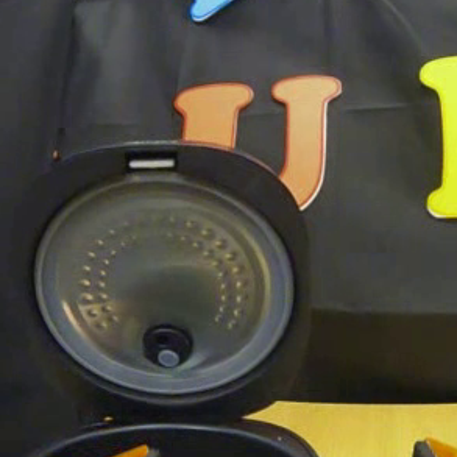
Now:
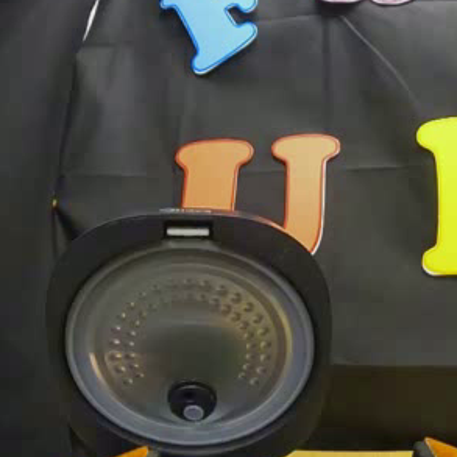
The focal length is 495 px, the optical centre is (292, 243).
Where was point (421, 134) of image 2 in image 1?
[425, 74]
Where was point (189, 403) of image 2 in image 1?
[163, 347]
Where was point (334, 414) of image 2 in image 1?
[326, 363]
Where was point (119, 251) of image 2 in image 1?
[83, 187]
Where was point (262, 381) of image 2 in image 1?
[241, 324]
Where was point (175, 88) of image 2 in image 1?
[173, 36]
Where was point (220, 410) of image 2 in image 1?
[197, 356]
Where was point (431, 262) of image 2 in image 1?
[436, 204]
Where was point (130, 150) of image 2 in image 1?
[128, 99]
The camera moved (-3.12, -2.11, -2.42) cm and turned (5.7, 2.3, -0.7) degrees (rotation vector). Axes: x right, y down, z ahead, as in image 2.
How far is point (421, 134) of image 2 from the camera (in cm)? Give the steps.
Same point in image 1: (425, 74)
Lens distortion: too large to triangulate
Depth by eye: about 79.5 cm
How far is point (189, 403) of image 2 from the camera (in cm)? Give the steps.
Same point in image 1: (163, 347)
Lens distortion: too large to triangulate
Depth by eye: about 36.9 cm
